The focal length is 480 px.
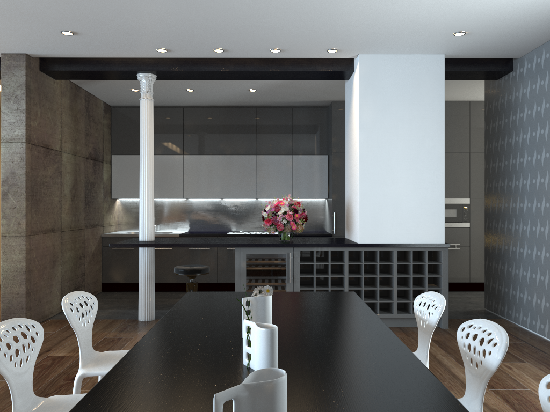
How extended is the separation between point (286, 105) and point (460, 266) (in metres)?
3.78

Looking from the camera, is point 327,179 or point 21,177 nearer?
point 21,177

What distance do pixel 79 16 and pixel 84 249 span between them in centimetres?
359

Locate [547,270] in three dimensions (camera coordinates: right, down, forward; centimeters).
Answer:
(273, 65, 479)

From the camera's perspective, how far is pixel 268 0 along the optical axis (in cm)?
383

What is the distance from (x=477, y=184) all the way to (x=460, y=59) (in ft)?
8.56

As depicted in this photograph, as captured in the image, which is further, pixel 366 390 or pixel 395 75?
pixel 395 75

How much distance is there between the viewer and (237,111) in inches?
309

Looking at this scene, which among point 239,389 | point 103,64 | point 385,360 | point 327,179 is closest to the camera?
point 239,389

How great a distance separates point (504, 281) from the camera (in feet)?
18.6

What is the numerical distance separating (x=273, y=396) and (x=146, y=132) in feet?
15.7

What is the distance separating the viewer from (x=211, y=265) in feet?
24.4

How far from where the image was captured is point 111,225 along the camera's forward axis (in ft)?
25.8

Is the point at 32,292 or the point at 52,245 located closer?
the point at 32,292

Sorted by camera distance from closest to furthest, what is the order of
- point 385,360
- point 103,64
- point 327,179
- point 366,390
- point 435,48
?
1. point 366,390
2. point 385,360
3. point 435,48
4. point 103,64
5. point 327,179

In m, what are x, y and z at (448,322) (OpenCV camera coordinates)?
(2.01, 1.35, 5.51)

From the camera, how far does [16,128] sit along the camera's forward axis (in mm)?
5141

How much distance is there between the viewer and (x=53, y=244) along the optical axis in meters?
5.80

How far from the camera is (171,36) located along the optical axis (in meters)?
4.62

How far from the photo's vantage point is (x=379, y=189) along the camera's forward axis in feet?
17.0

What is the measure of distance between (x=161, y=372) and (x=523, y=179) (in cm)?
478

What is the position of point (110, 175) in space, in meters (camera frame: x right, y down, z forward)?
(-2.70, -0.50, 7.83)

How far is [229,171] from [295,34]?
3576 millimetres
